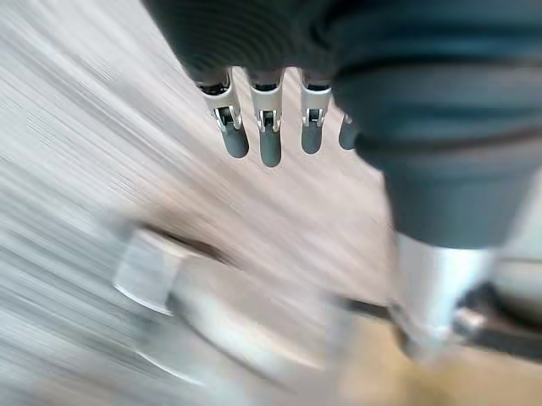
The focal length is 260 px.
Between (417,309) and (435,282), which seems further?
(417,309)

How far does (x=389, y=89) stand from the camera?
0.149ft

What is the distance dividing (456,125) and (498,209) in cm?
2.0

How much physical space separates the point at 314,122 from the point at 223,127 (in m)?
0.055

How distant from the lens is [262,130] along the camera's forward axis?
0.547 ft

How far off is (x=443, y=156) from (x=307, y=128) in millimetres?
122

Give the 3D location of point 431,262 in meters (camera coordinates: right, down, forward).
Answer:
(0.047, 0.016, 0.078)

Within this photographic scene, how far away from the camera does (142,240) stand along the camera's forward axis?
0.395m

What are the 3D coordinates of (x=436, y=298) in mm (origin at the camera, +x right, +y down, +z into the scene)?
(59, 33, 96)

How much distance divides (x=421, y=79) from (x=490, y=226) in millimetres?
33

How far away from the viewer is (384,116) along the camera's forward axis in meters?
0.048

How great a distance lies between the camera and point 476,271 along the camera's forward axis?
0.082 metres

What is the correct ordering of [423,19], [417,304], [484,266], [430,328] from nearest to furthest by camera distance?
[423,19] → [484,266] → [417,304] → [430,328]

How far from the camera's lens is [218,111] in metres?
0.140

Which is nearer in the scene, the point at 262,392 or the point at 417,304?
the point at 417,304

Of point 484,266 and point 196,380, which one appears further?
point 196,380

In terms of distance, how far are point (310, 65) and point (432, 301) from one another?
9.5 centimetres

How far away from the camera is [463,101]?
42 mm

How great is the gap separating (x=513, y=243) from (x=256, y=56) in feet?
2.401

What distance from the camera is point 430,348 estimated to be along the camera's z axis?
0.569ft

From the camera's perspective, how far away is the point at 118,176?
399 millimetres

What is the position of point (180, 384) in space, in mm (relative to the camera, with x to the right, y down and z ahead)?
(-150, 267, 391)

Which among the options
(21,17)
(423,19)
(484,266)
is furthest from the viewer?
(21,17)
